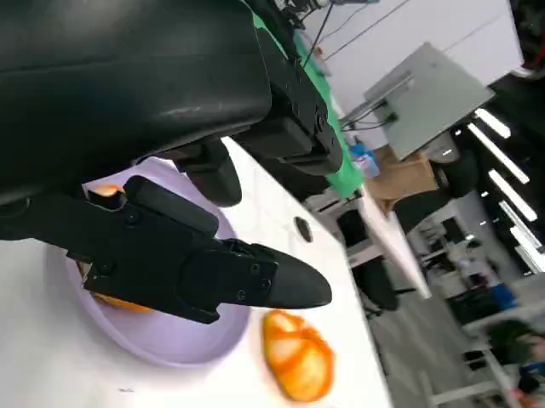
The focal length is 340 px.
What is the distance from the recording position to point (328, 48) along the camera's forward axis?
2.00 meters

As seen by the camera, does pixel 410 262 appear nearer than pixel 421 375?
Yes

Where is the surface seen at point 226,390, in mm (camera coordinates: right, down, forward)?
(-43, 160, 285)

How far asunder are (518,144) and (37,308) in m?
5.56

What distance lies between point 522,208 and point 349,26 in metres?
4.16

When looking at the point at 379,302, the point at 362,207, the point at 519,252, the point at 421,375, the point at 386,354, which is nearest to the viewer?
the point at 362,207

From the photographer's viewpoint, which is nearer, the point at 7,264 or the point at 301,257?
the point at 7,264

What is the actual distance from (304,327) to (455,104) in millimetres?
1039

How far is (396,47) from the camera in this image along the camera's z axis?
6.569 feet

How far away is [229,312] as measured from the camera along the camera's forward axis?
327mm

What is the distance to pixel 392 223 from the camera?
4.472 feet

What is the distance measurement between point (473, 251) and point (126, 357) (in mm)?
5665

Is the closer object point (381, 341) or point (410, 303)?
point (381, 341)

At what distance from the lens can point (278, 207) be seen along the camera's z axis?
0.61 metres

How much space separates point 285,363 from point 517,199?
5458mm

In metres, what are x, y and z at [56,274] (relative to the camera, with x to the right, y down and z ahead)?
(-0.145, 0.046, 0.218)

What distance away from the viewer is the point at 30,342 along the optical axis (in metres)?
0.18

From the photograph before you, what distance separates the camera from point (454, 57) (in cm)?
203.1

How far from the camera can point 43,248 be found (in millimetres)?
219

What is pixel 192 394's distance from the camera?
10.01 inches

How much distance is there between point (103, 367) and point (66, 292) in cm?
5.4

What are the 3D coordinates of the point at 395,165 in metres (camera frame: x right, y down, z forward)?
(0.443, -0.150, 1.252)

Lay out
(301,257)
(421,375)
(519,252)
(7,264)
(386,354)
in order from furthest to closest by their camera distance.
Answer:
1. (519,252)
2. (421,375)
3. (386,354)
4. (301,257)
5. (7,264)
